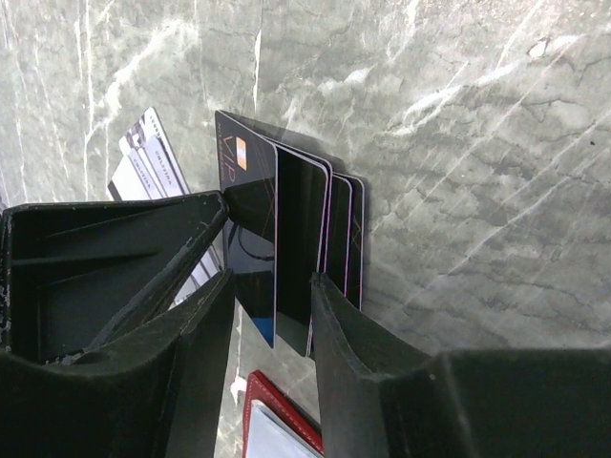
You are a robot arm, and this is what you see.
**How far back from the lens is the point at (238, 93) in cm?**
It's roughly 15.4 cm from the lens.

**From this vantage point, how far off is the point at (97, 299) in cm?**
Around 14.5 cm.

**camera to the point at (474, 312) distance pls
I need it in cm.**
It's roughly 12.0 cm from the lens.

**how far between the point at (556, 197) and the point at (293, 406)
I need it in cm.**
About 15.9 cm apart.

